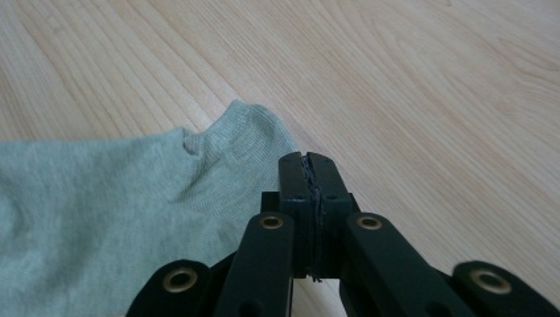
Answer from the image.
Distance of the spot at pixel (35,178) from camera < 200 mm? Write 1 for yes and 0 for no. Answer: 1
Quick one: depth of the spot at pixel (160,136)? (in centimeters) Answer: 14.3 cm.
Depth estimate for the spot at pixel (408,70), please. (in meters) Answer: 0.167 m.
